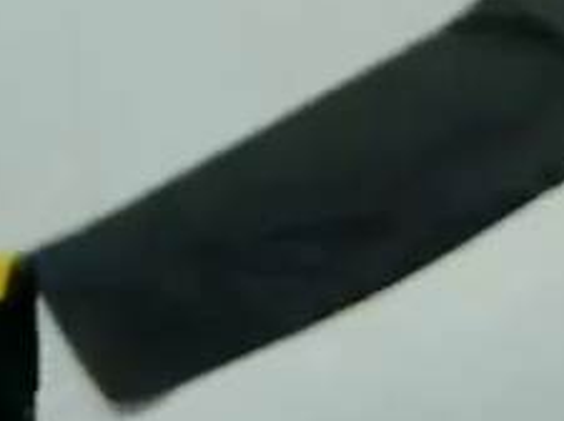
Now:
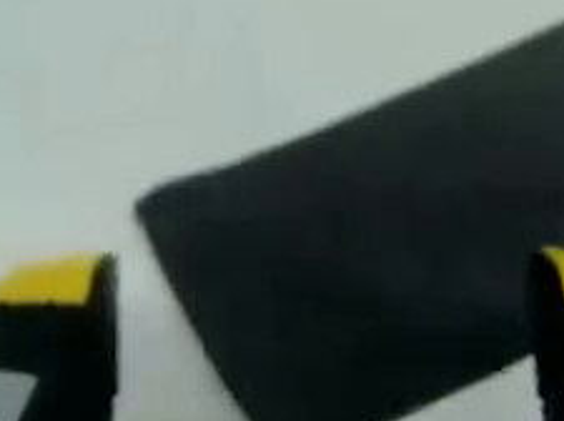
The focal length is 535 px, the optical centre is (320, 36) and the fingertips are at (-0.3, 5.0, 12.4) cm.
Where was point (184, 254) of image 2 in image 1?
[58, 293]
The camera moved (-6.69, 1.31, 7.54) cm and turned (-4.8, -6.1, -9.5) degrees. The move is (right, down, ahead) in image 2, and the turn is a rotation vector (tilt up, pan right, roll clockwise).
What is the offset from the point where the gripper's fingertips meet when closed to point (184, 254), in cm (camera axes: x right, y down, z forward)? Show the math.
In image 1: (58, 293)
Lens distortion: too large to triangulate
Estimated depth ≈ 13.4 cm
Right of the camera ≈ -3.7 cm
Down from the camera ≈ 5.9 cm
From the fingertips = (right, down, depth) − fingertips = (-3.7, 5.9, 13.4) − (-0.3, 5.0, 12.4) = (-3.4, 0.9, 1.0) cm
Between the fingers? maybe
